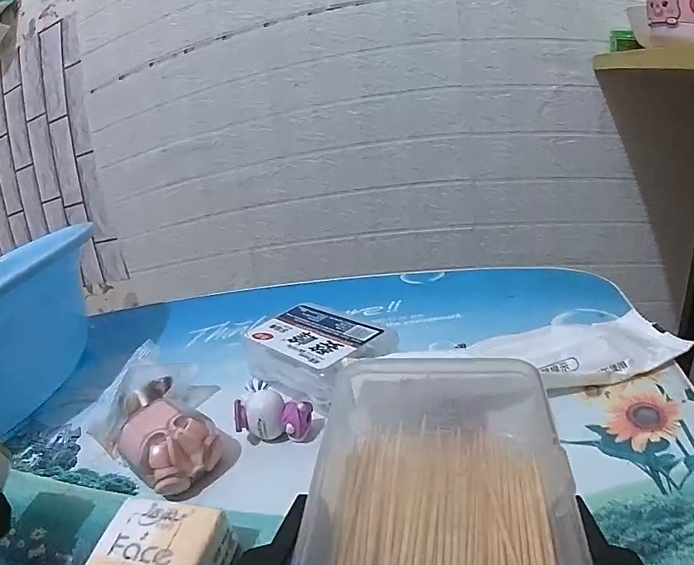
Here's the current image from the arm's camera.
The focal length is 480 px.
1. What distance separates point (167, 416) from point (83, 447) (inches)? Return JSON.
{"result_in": 3.4}
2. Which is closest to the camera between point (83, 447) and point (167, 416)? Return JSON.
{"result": "point (167, 416)"}
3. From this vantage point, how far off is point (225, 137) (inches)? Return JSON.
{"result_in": 30.9}
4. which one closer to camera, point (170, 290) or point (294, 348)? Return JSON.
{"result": "point (294, 348)"}
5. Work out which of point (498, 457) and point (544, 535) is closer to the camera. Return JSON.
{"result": "point (544, 535)"}
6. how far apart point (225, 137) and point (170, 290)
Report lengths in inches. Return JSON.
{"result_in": 13.3}
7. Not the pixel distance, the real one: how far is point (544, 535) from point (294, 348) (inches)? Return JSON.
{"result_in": 6.6}
